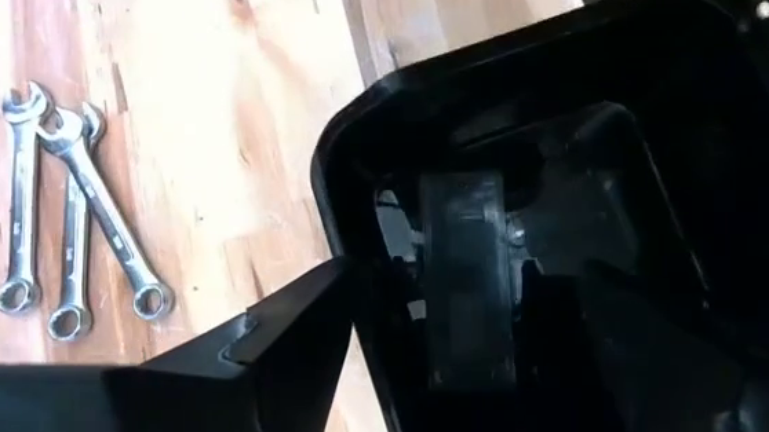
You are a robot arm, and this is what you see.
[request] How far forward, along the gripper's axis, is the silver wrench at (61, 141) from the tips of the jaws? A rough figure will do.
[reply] About 11 centimeters along the axis.
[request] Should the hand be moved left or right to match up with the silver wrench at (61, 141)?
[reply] I'd say left.
